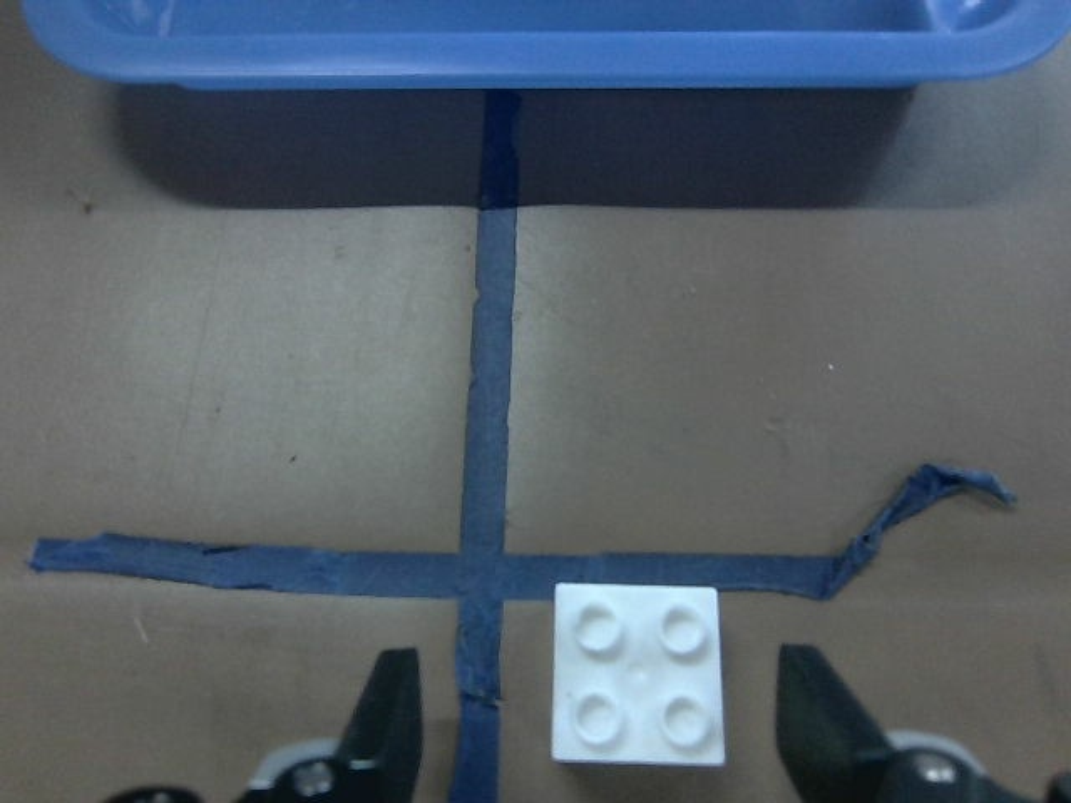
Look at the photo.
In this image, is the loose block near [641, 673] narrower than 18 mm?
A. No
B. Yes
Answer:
A. No
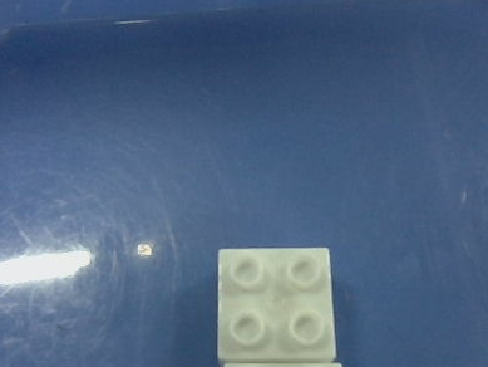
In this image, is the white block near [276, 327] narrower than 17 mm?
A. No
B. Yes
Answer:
A. No
